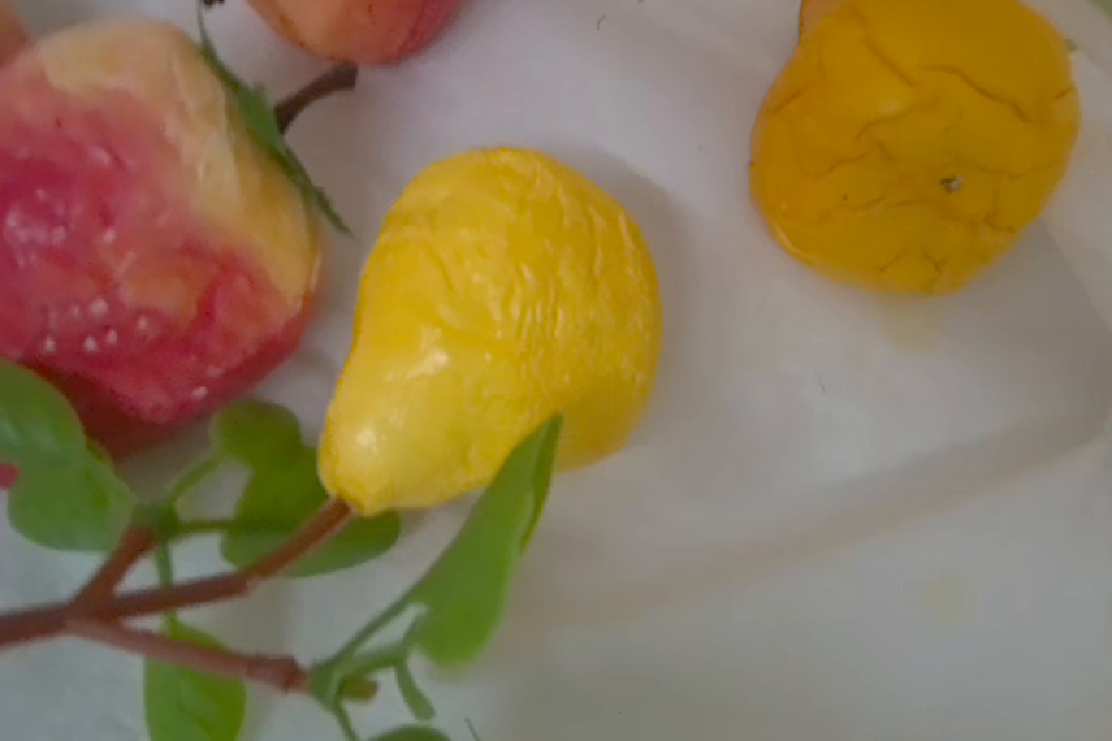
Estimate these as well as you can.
How wide is the yellow fake fruit @ (506, 300), so I know how far to open the claw? roughly 2.1 in
Please tell me the depth of the yellow fake fruit @ (506, 300) as seen from the camera. roughly 5.7 in
